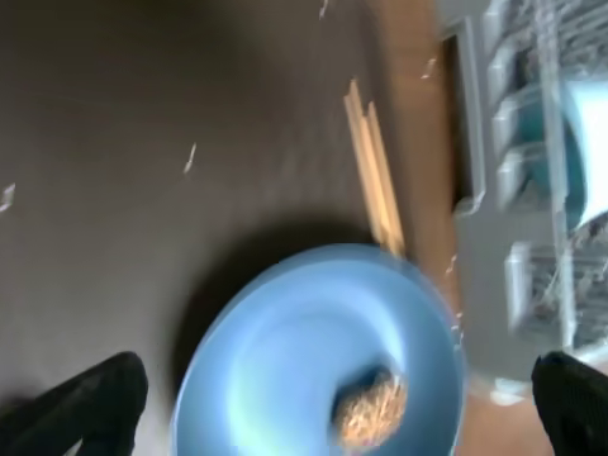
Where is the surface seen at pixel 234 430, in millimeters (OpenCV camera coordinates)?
(-44, 131, 271)

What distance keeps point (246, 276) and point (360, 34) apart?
0.20 m

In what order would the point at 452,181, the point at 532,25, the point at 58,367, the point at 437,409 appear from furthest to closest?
1. the point at 452,181
2. the point at 437,409
3. the point at 532,25
4. the point at 58,367

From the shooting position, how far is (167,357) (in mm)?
264

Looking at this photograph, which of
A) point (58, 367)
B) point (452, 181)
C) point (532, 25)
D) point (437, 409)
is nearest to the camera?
point (58, 367)

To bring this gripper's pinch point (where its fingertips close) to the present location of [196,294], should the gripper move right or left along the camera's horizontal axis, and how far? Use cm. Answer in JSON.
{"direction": "left", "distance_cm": 7.6}

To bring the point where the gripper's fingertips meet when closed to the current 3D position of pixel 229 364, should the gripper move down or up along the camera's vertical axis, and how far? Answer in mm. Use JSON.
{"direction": "down", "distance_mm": 52}

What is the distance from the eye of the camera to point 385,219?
31.7 cm

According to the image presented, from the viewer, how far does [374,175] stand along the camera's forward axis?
315 mm

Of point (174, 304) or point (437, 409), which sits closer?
point (174, 304)

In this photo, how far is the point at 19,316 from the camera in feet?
0.78

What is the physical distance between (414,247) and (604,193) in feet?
0.46

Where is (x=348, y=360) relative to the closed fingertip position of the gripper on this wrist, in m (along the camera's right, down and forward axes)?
(0.026, 0.066, 0.212)

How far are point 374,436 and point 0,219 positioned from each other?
10.60 inches

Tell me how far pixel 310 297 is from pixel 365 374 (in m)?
0.08

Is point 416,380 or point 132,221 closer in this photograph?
point 132,221

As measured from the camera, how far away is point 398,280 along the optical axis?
0.28 m

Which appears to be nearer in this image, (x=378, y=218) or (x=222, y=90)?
(x=222, y=90)

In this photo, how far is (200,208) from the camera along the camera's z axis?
0.887 feet

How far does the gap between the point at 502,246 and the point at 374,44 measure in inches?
7.33

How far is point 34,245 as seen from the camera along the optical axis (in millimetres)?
239

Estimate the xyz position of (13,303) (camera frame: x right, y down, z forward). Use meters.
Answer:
(-0.156, 0.041, 0.236)

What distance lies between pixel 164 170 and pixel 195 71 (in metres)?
0.07

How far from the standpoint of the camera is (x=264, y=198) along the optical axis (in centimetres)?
28.5

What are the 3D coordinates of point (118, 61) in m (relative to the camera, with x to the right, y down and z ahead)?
(-0.109, -0.099, 0.253)

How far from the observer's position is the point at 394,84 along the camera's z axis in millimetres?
328

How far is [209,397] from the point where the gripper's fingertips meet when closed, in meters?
0.18
